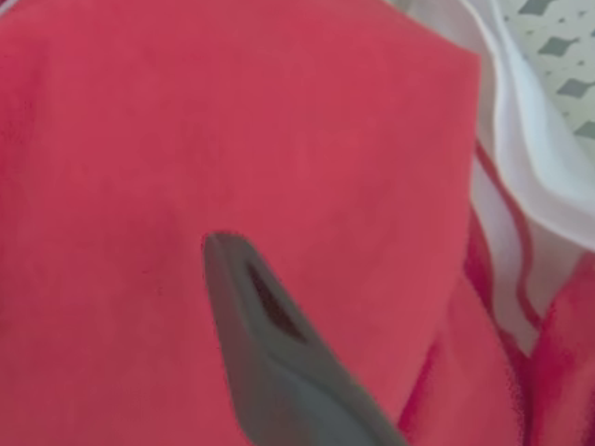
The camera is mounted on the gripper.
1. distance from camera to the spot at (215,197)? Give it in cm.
12.0 centimetres
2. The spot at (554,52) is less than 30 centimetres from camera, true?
yes
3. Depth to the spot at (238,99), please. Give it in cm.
12.2 centimetres
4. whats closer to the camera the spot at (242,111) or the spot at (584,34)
the spot at (242,111)
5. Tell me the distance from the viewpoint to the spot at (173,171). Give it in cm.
11.7 centimetres
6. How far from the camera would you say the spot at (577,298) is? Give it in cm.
17.6 centimetres
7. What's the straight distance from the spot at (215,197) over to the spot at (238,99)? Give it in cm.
1.8 centimetres
